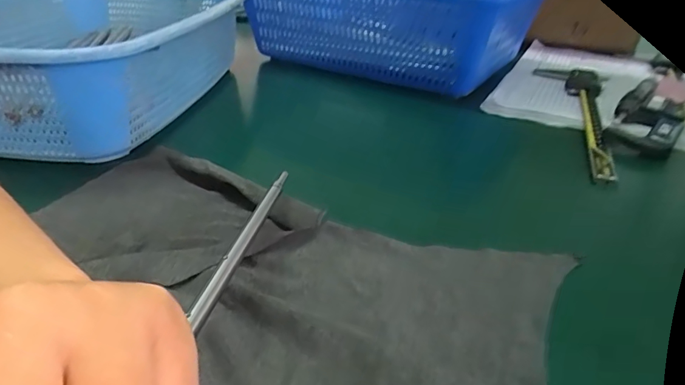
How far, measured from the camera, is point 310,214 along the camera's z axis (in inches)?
11.29

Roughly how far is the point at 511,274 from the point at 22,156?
0.345 metres

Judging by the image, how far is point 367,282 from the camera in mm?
245

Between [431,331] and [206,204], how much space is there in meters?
0.170

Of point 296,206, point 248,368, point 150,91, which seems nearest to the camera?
point 248,368

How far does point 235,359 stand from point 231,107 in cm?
41.5

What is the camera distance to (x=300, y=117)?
607 millimetres

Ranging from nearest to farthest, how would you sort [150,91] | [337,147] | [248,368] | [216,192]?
1. [248,368]
2. [216,192]
3. [150,91]
4. [337,147]

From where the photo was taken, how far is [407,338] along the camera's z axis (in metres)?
0.216

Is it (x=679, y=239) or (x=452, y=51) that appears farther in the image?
(x=679, y=239)

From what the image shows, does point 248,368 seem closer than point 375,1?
Yes

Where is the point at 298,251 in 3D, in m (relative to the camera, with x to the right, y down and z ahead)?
(-0.024, 0.033, 0.263)

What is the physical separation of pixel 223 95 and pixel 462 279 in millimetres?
397

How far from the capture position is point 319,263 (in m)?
0.257

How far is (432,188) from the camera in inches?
24.48

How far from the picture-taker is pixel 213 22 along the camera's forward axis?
424 millimetres

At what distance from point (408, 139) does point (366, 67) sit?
0.095 meters

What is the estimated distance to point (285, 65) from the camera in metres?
0.596

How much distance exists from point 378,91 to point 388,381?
383 millimetres

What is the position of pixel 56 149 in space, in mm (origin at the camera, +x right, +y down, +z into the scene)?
(-206, -31, 341)

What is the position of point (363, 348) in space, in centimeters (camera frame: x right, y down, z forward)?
(0.9, 6.6, 20.1)

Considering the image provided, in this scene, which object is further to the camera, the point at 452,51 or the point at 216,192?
the point at 452,51

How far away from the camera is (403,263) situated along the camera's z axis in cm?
26.2
